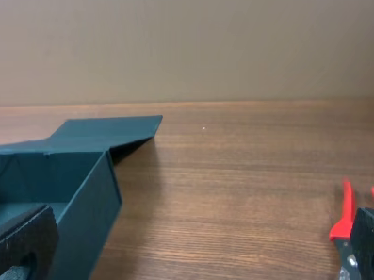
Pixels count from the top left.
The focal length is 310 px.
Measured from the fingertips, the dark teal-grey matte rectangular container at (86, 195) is 0.23 meters away.
